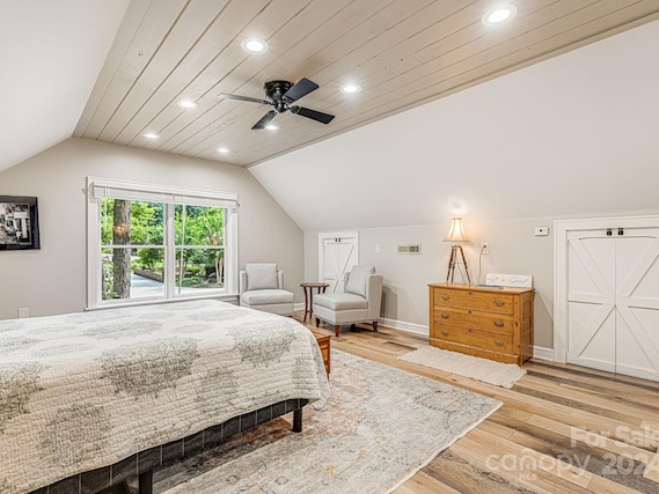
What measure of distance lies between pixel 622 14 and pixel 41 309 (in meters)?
5.88

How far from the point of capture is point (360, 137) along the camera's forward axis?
4.09 meters

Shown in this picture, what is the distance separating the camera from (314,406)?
2685 millimetres

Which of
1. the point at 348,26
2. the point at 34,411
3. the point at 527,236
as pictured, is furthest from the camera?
the point at 527,236

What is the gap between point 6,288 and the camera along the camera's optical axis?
151 inches

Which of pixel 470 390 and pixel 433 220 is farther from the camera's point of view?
pixel 433 220

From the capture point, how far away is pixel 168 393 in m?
1.69

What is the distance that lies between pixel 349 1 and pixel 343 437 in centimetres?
258

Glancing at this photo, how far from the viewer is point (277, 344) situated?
214 centimetres

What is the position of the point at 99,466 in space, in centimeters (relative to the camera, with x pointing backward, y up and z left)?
(-146, -94, 99)

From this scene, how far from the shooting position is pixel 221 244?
5804 millimetres

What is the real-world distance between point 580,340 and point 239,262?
4.67 meters

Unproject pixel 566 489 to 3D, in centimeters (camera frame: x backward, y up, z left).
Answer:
(-178, -122, -118)

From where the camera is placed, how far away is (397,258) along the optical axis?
17.3ft

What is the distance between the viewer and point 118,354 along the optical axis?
1643 millimetres

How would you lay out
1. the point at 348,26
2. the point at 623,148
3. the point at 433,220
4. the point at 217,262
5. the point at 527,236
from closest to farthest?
the point at 348,26, the point at 623,148, the point at 527,236, the point at 433,220, the point at 217,262

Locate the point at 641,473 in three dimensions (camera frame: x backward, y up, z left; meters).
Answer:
(-1.92, -1.22, -1.66)

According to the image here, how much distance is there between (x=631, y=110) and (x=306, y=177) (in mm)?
3722

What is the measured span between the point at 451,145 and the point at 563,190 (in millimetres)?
1164

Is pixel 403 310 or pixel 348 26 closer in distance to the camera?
pixel 348 26

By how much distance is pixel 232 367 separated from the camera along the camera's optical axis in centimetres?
192

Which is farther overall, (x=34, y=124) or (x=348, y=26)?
(x=34, y=124)

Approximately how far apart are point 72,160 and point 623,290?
628cm
